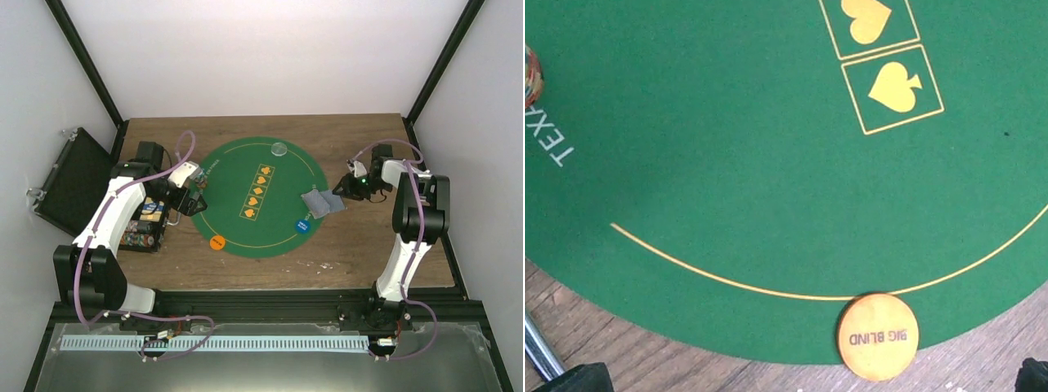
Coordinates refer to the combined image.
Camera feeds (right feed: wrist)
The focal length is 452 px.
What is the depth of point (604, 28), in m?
0.227
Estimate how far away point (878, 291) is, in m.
0.259
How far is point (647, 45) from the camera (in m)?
0.232
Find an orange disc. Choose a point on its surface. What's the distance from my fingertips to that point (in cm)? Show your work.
Where the fingertips would meet: at (813, 389), depth ~ 9.5 cm
Orange disc: at (875, 338), depth ~ 25.3 cm
Forward = object depth - fingertip depth = 25.3 - 9.5 = 15.8 cm
Right of the fingertips ~ 3.6 cm
Down from the fingertips ~ 2.8 cm
Straight-line distance = sqrt(forward**2 + right**2 + down**2) = sqrt(15.8**2 + 3.6**2 + 2.8**2) = 16.4 cm
